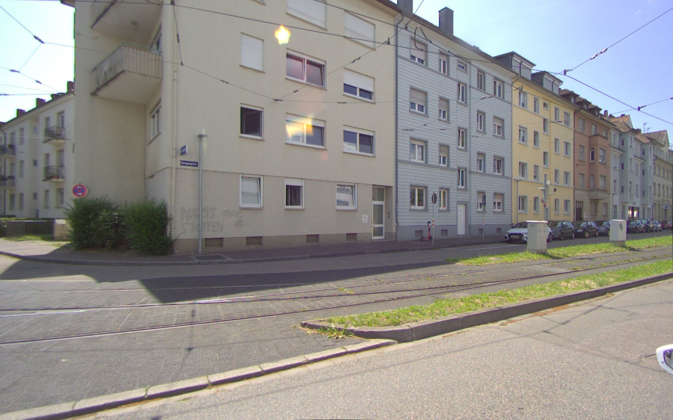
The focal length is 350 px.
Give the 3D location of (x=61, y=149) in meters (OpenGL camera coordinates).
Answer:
(-21.19, 4.61, -26.38)

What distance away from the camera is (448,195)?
965 inches

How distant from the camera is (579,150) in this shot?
41070 mm

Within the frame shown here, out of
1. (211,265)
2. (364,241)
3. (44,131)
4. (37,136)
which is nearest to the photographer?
(211,265)

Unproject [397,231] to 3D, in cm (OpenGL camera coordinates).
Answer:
(361, -114, -2126)

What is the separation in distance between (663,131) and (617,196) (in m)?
33.5

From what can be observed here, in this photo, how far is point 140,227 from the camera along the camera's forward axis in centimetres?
1298

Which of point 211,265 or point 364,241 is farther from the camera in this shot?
point 364,241

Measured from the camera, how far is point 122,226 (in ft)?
46.3

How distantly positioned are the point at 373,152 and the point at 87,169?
14.4 metres

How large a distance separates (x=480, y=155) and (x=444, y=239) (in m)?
9.95

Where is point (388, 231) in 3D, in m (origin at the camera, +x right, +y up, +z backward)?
(3.03, -1.10, -21.00)

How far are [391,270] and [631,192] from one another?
65549 mm

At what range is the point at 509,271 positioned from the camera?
950 centimetres

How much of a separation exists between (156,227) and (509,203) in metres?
27.4

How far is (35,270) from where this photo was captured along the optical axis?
9232 millimetres

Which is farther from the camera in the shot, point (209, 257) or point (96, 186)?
point (96, 186)

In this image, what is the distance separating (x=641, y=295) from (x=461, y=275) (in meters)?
3.54

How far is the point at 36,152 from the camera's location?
31.3 metres

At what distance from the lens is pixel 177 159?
1351 centimetres

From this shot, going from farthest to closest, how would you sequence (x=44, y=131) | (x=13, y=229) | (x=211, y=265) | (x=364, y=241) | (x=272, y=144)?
1. (x=44, y=131)
2. (x=13, y=229)
3. (x=364, y=241)
4. (x=272, y=144)
5. (x=211, y=265)

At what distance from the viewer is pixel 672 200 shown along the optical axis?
75.9 metres

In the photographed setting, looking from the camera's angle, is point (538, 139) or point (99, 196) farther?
point (538, 139)
